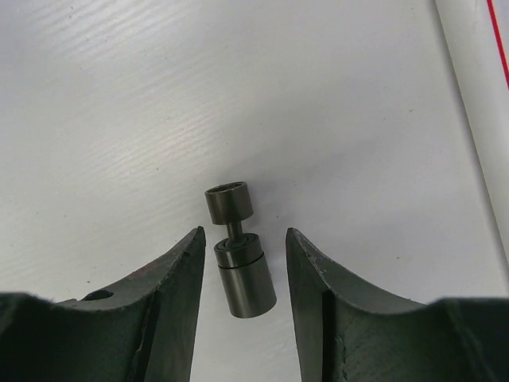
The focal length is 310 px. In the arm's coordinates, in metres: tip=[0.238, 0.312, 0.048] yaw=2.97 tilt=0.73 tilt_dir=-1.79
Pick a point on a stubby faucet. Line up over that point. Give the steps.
Stubby faucet: at (241, 270)
Spot straight below the gripper: (245, 225)
Offset right in the image ≈ -0.002 m
Offset up in the image ≈ -0.022 m
Image right, in the arm's axes = (cos(yaw), sin(yaw)) = (cos(2.97), sin(2.97)) = (-0.985, 0.171)
Image up, in the arm's axes = (-sin(yaw), cos(yaw)) = (-0.171, -0.985)
Move = offset right × image right + offset up × image up = -0.002 × (-0.985, 0.171) + (-0.022) × (-0.171, -0.985) = (0.006, 0.021) m
New position = tip + move = (0.238, 0.312) + (0.006, 0.021) = (0.244, 0.333) m
Length of the move = √(0.006² + 0.021²) = 0.022 m
Lined up before the move (within 0.02 m)? 0.022 ≥ 0.02, so no
